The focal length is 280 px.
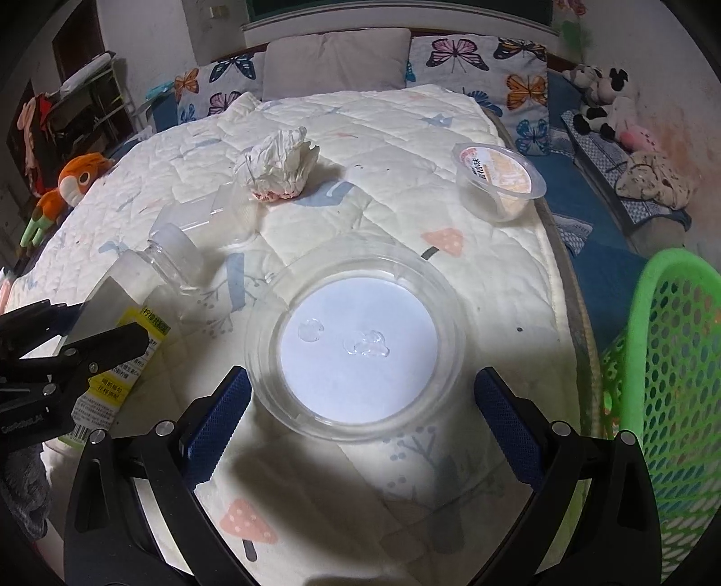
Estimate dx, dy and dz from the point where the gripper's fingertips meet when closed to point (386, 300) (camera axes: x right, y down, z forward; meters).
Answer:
(0.011, -0.031, 0.011)

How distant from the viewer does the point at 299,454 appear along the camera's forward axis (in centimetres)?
10.1

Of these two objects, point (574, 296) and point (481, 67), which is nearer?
point (574, 296)

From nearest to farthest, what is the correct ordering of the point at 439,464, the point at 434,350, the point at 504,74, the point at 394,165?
the point at 439,464
the point at 434,350
the point at 394,165
the point at 504,74

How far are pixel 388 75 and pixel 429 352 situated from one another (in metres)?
1.032

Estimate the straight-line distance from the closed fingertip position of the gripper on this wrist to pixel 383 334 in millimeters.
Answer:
18

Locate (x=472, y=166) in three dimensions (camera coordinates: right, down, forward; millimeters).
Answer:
(75, -85, 165)

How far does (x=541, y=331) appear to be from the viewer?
120 mm

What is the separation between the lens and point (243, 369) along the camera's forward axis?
0.338 ft

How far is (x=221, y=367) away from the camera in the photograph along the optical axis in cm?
12.7

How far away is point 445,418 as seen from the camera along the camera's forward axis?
10.4cm

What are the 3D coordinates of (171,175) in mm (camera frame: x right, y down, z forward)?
(-248, -149, 275)

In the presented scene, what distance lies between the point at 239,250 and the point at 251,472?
13.8 centimetres

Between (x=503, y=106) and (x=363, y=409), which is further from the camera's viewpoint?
(x=503, y=106)

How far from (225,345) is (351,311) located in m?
0.071

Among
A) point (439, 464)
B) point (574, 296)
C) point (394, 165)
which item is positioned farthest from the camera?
point (394, 165)

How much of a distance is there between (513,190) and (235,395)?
195 millimetres

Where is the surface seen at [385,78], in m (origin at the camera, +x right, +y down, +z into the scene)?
(0.083, -0.758, 0.780)

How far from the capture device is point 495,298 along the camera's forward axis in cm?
13.5

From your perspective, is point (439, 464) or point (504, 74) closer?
point (439, 464)

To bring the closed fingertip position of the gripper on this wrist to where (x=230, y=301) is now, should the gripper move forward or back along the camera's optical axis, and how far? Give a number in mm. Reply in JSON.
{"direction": "forward", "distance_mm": 22}

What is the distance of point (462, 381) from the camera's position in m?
0.113

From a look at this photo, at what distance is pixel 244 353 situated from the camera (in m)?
0.131

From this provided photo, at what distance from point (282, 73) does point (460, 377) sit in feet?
3.924

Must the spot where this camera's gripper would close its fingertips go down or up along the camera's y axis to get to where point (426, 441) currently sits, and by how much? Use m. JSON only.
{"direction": "down", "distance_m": 0.025}

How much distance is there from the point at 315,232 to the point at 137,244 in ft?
0.610

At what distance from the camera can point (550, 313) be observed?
0.126 meters
